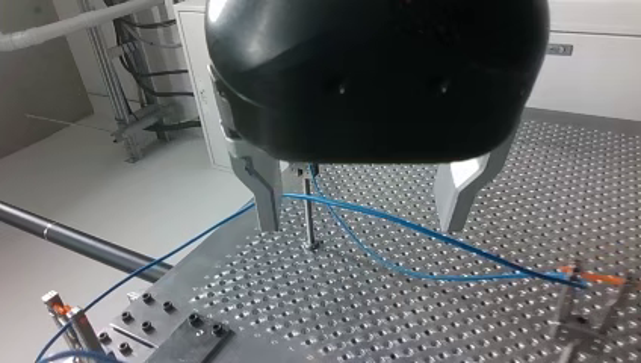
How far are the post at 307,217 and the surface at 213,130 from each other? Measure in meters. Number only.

1.542

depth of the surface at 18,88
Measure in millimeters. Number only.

2324

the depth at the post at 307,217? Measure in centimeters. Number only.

54.1

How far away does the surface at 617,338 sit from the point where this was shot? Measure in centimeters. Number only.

43.4

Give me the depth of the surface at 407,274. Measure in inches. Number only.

20.3

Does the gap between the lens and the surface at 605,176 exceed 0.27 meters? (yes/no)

yes

